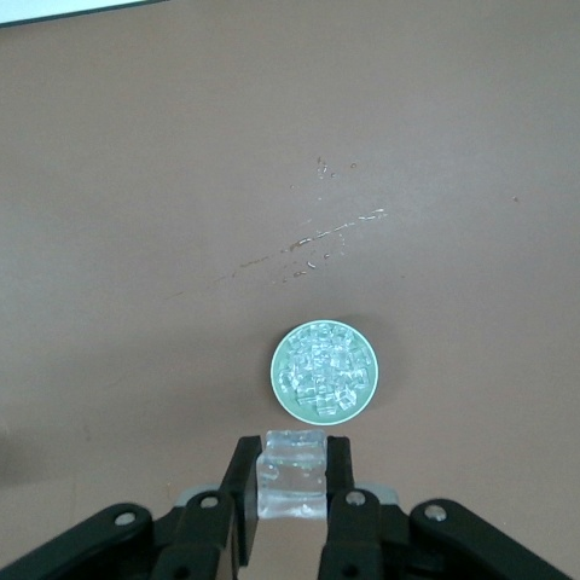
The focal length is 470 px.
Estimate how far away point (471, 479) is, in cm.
65.6
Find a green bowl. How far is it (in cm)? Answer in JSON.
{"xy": [323, 387], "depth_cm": 60.6}
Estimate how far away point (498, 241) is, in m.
0.627
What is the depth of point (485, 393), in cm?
64.5
